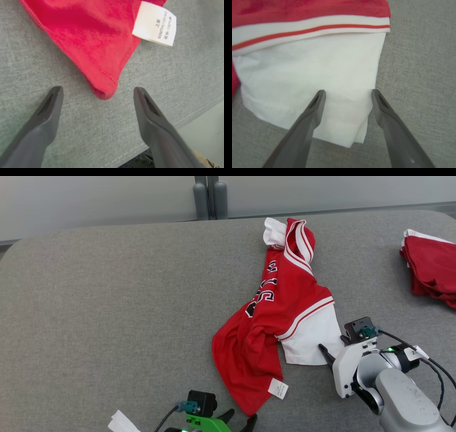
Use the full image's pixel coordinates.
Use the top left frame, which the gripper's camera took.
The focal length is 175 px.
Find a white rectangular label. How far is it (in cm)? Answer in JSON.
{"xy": [155, 23], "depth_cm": 13.2}
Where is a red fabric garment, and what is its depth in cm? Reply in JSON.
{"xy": [86, 9], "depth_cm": 10.6}
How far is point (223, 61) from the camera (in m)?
0.22
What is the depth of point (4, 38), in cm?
9.3
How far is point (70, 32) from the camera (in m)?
0.11
